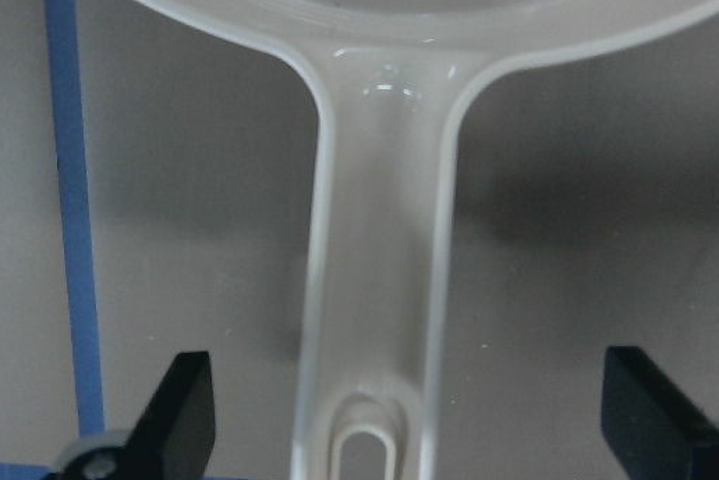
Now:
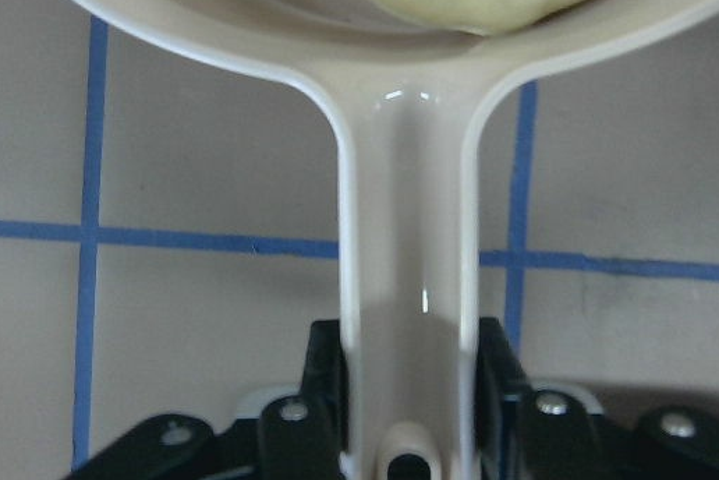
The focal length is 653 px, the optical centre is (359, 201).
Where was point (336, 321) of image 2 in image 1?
moved
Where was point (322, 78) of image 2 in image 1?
moved
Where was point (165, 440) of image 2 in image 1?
on the gripper
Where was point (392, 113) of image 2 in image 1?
moved
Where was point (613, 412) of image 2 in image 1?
out of view
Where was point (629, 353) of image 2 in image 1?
out of view
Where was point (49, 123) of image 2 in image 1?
[16, 329]
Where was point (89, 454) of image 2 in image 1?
out of view
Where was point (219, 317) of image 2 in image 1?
out of view
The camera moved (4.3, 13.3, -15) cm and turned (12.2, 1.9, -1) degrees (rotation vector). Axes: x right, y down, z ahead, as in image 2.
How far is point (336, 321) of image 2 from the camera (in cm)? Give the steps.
Same point in image 1: it moved, so can't triangulate
Depth ≈ 15.5 cm
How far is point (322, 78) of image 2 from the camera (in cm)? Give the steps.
Same point in image 1: it moved, so can't triangulate
Depth ≈ 15.3 cm
